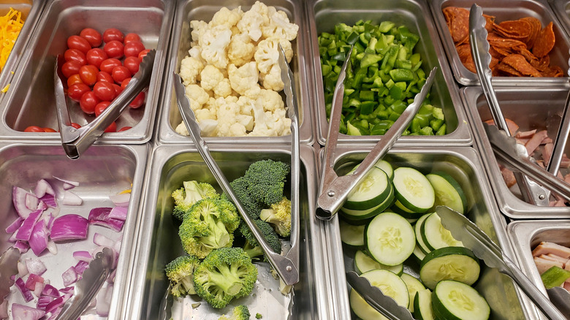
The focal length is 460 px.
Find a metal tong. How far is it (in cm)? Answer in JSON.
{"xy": [194, 132], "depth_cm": 42.8}
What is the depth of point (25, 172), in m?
0.458
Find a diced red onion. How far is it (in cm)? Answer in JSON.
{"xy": [69, 228], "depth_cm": 44.8}
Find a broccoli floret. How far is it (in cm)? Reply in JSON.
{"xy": [224, 276], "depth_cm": 39.1}
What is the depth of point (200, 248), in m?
0.410
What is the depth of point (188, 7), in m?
0.571
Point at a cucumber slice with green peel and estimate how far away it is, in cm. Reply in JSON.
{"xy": [449, 266], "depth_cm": 38.4}
